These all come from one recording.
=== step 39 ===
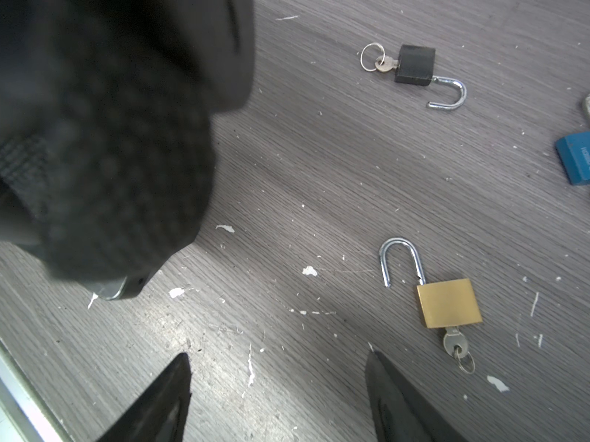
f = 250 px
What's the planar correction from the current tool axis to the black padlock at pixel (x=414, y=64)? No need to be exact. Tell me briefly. 12 cm to the right and 11 cm up, roughly.
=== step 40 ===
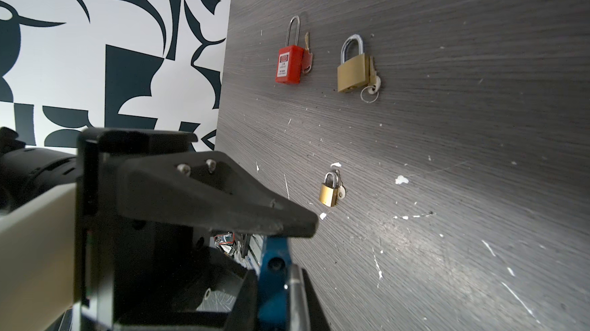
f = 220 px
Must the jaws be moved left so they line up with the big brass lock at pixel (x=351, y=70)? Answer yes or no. no
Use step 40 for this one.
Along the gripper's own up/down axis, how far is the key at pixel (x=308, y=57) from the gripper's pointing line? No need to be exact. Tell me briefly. Looks like 6 cm up.
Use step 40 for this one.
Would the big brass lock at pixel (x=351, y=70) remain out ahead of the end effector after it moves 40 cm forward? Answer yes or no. no
